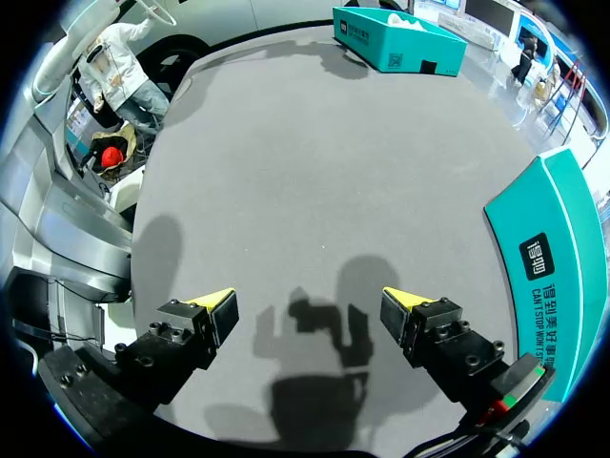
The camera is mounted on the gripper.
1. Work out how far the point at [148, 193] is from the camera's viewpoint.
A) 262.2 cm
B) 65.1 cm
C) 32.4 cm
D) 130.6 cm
C
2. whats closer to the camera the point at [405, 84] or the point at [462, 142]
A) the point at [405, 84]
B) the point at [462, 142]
B
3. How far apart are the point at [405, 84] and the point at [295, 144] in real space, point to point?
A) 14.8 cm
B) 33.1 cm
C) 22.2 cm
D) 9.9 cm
B
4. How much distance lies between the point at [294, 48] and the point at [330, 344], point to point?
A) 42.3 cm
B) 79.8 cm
B
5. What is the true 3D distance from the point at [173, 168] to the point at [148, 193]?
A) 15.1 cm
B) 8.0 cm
B
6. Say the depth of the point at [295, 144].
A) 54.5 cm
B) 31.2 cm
B
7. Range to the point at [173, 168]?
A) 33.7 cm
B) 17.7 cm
A
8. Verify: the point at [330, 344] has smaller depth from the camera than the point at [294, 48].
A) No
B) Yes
B
